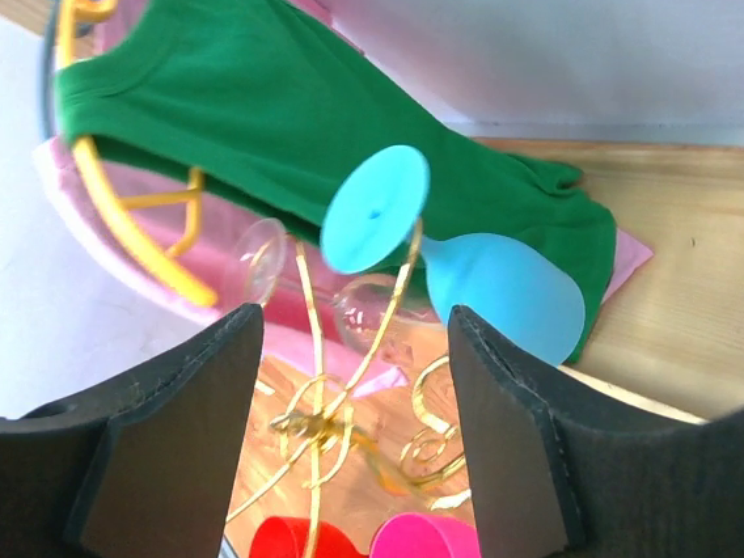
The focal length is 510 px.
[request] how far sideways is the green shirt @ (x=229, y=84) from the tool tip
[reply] 9.4 cm left.
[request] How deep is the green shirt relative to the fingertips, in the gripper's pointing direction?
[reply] 23.2 cm.
